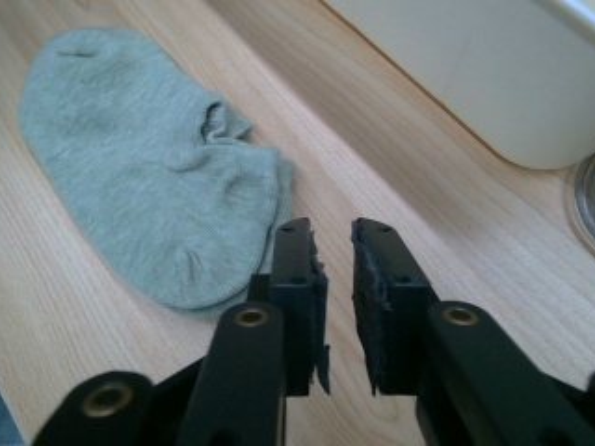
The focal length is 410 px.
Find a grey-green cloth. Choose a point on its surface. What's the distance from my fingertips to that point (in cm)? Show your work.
Where the fingertips would meet: at (330, 246), depth ≈ 11.2 cm
Grey-green cloth: at (175, 192), depth ≈ 17.2 cm
Ahead = object depth - fingertip depth = 17.2 - 11.2 = 6.0 cm
Right of the fingertips ≈ -6.1 cm
Down from the fingertips ≈ -2.0 cm
Distance = √(ahead² + right² + down²) = √(6.0² + (-6.1)² + (-2.0)²) = 8.8 cm
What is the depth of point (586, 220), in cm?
16.1
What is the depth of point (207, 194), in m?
0.171
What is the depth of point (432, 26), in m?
0.147
